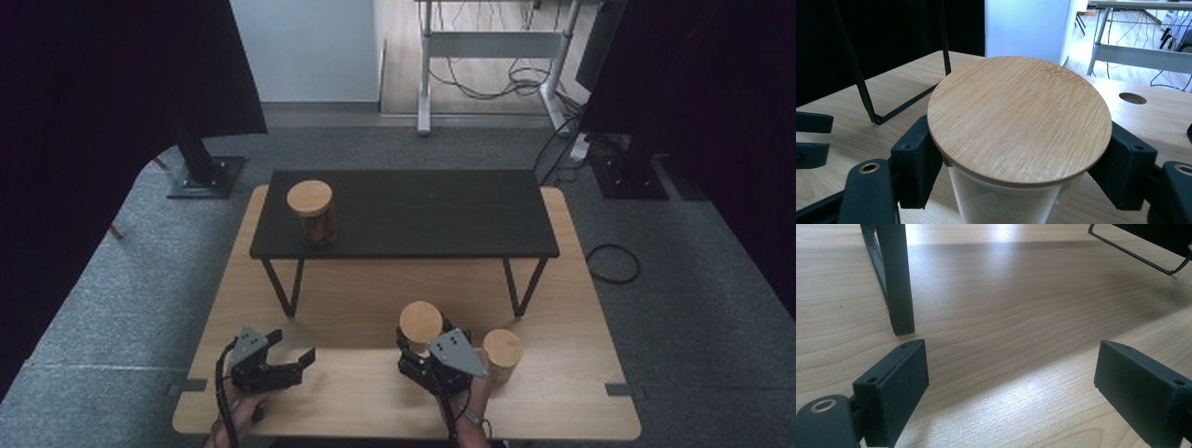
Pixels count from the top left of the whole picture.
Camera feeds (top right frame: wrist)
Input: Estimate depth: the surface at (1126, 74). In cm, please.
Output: 220.5cm
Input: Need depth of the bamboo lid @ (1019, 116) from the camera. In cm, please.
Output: 6.5cm
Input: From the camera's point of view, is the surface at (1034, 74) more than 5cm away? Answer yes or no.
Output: yes
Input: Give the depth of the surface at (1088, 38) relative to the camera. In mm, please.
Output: 3519mm
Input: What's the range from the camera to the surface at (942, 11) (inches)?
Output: 15.6in
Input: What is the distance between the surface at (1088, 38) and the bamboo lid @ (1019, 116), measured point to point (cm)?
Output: 403.6cm
